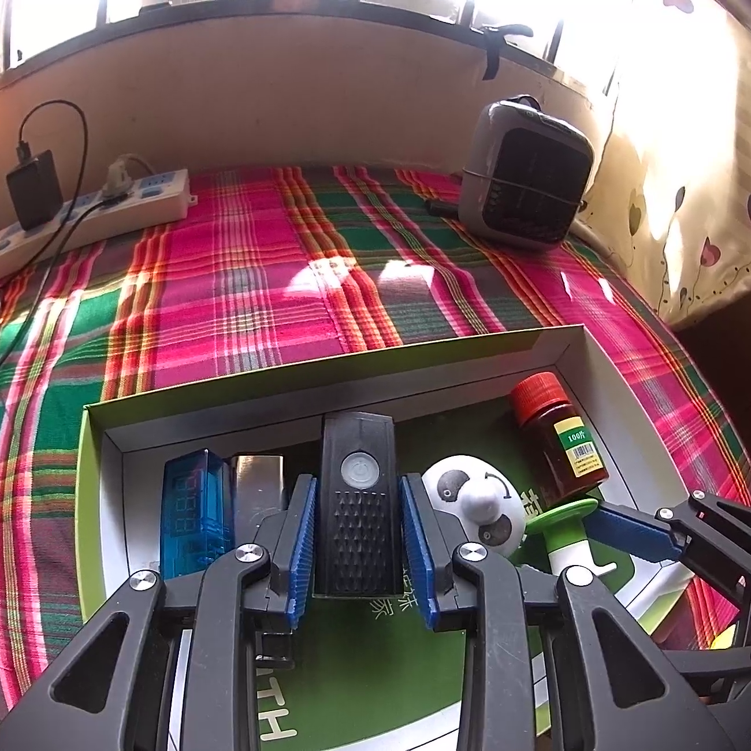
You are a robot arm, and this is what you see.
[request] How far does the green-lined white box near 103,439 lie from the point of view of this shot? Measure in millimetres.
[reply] 111
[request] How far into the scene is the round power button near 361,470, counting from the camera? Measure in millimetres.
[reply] 117
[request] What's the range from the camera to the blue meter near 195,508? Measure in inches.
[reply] 4.0
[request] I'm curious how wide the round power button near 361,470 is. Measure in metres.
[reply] 0.013
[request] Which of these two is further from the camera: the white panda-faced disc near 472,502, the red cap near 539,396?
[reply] red cap
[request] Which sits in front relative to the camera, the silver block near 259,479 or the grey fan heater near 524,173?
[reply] silver block
